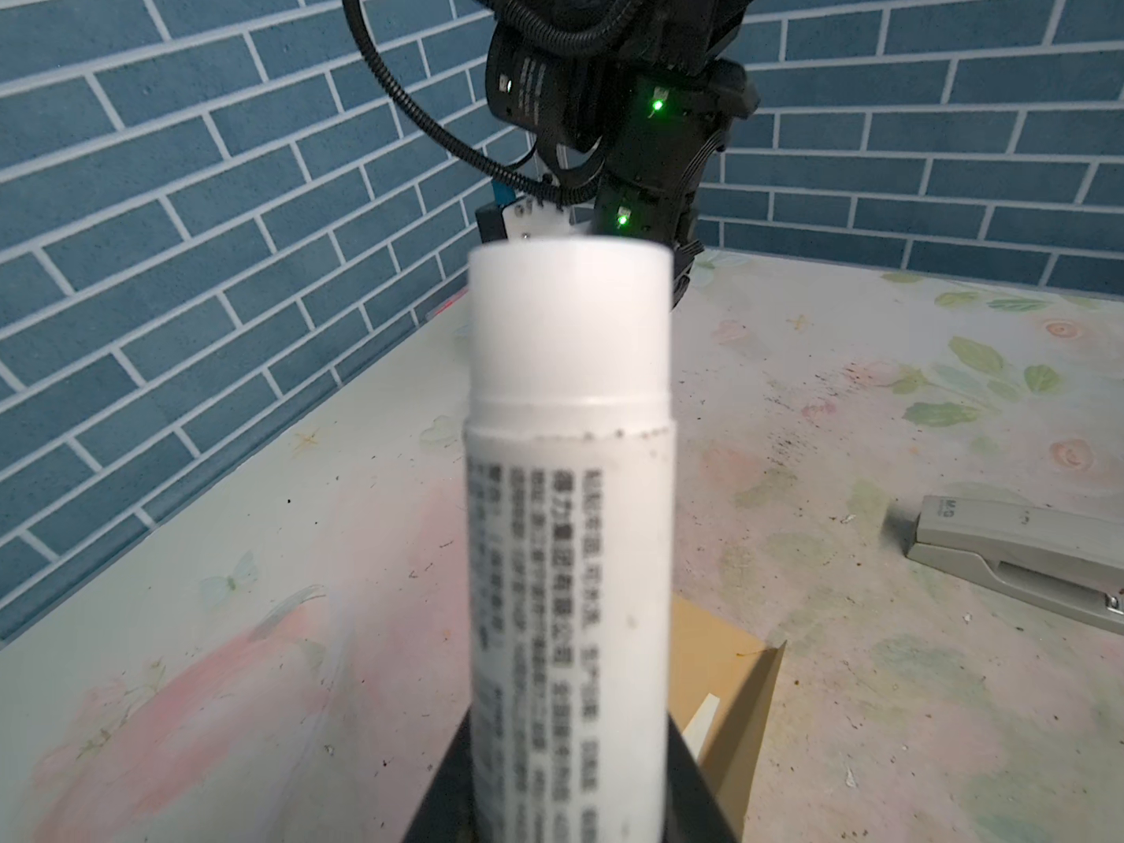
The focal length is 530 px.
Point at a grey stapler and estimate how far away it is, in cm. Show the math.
Pixel: (1077, 565)
Edge pixels: (1023, 600), (1053, 510)
Size in pixels = √((1053 - 1023)² + (600 - 510)²) = 95 px
Physical size ≈ 4.9 cm
Depth = focal length × physical size / size in pixels = 530 × 4.9 / 95 = 27.3 cm
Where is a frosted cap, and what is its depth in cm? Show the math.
Pixel: (568, 299)
Edge pixels: (471, 323), (670, 321)
Size in pixels = √((670 - 471)² + (323 - 321)²) = 199 px
Physical size ≈ 2.1 cm
Depth = focal length × physical size / size in pixels = 530 × 2.1 / 199 = 5.6 cm
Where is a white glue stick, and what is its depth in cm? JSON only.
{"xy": [568, 427], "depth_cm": 5.2}
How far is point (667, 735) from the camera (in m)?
0.069
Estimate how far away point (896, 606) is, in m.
0.310
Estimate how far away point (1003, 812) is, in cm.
23.7
